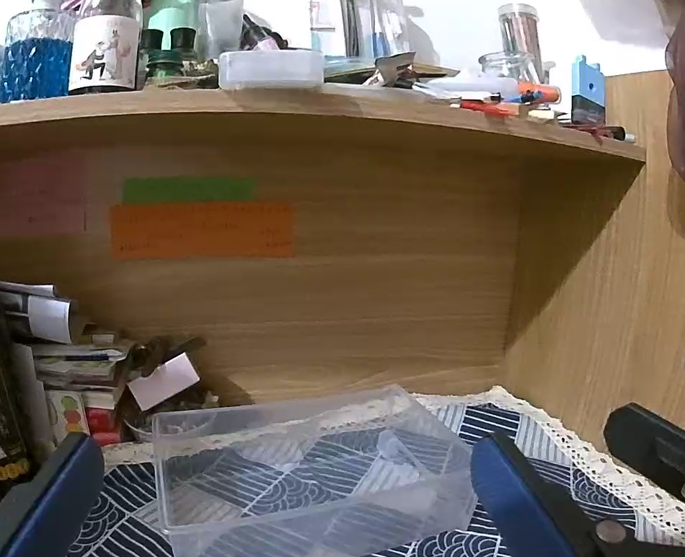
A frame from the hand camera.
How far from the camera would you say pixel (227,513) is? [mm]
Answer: 342 millimetres.
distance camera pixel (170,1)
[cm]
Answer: Pixel (170,1) sits about 33.9 centimetres away.
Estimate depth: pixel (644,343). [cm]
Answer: It's roughly 37.7 centimetres from the lens.
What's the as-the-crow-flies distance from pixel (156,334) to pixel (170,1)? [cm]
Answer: ~36.5 centimetres
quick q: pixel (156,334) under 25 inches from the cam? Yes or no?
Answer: Yes.
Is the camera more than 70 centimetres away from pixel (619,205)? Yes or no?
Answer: No.
